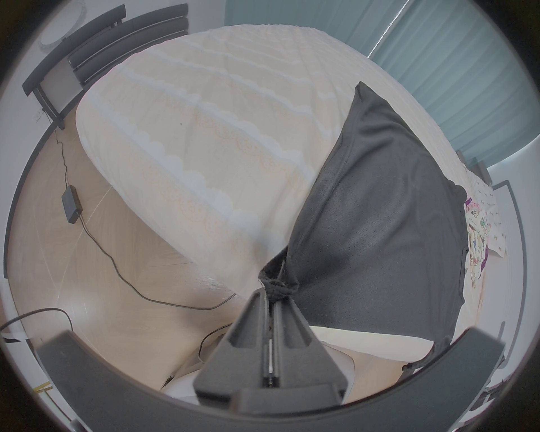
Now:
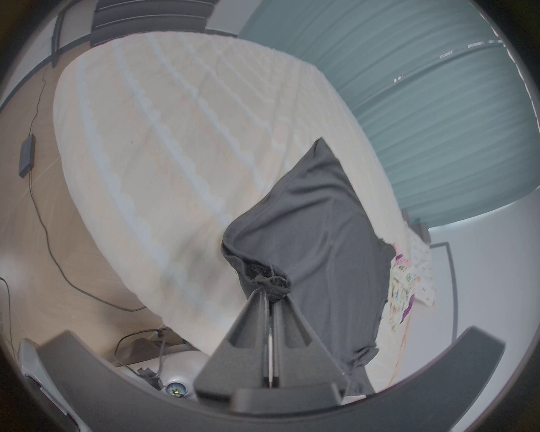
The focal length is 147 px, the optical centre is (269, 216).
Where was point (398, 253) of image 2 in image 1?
[468, 197]
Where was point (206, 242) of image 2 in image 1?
[296, 199]
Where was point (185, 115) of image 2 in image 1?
[225, 90]
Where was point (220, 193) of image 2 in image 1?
[292, 146]
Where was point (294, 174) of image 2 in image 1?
[353, 119]
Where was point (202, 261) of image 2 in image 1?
[297, 221]
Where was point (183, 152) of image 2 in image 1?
[239, 117]
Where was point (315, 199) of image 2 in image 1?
[382, 140]
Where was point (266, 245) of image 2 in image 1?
[357, 191]
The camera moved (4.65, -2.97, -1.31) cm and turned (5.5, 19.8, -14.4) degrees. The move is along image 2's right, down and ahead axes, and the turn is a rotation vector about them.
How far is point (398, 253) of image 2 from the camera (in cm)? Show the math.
In image 1: (468, 197)
Lens distortion: too large to triangulate
Depth ≈ 61.9 cm
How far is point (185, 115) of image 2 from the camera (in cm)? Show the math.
In image 1: (225, 90)
Lens distortion: too large to triangulate
Depth ≈ 15.6 cm
